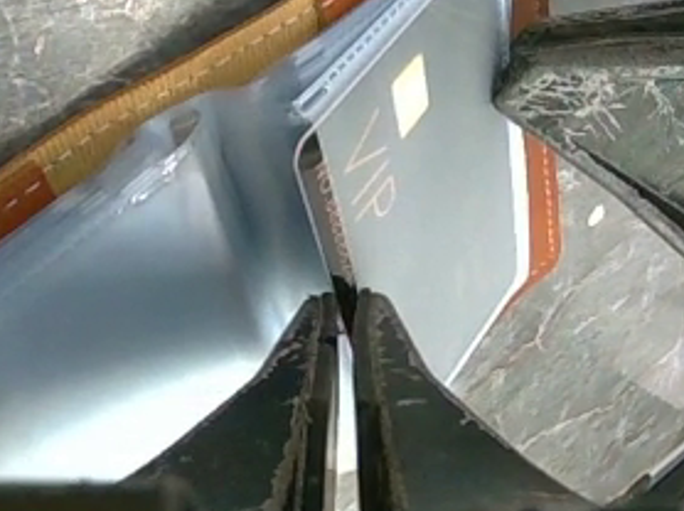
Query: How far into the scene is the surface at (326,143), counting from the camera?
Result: 5.3 inches
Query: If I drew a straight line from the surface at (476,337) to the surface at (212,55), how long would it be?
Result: 3.9 inches
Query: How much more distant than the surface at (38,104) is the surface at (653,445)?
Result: 11.1 inches
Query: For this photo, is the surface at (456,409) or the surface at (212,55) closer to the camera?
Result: the surface at (456,409)
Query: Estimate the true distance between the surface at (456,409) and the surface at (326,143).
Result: 1.9 inches
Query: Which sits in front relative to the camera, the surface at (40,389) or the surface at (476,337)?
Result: the surface at (40,389)
